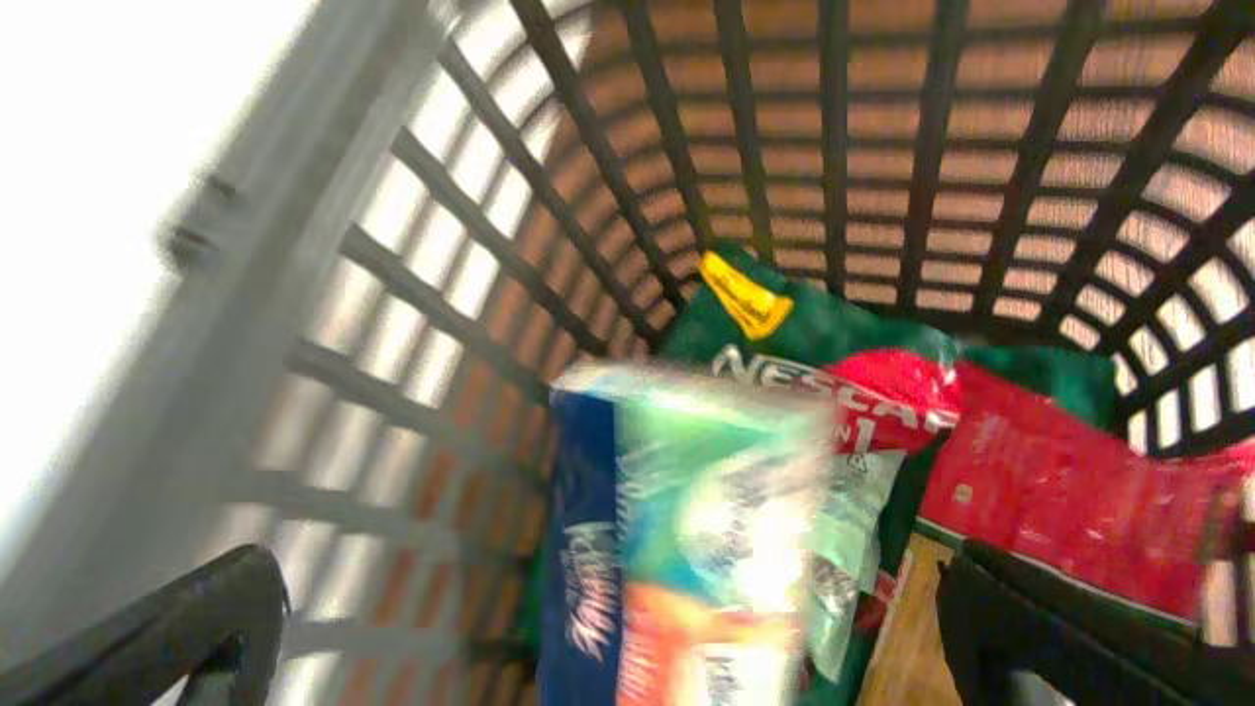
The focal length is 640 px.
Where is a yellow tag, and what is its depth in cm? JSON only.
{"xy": [759, 310], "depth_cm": 32.1}
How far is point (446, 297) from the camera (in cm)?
22.4
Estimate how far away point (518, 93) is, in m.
0.23
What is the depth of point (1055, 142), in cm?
22.1
